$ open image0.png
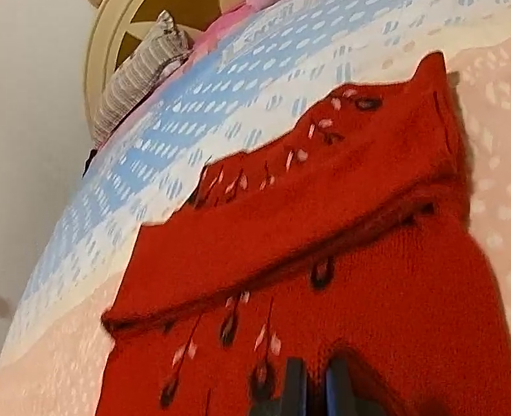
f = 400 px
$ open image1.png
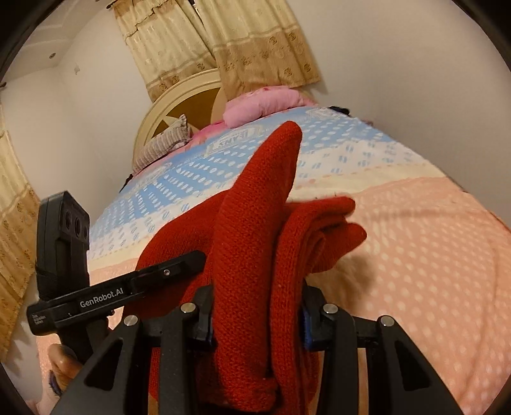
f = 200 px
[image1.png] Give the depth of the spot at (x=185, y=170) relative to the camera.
approximately 809 mm
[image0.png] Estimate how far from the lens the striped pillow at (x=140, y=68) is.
approximately 1580 mm
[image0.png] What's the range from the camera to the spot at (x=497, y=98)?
approximately 247 mm
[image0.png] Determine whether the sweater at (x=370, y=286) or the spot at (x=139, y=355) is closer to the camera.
the sweater at (x=370, y=286)
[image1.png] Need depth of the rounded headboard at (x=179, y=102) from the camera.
approximately 1402 mm
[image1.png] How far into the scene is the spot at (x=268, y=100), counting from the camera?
approximately 1085 mm
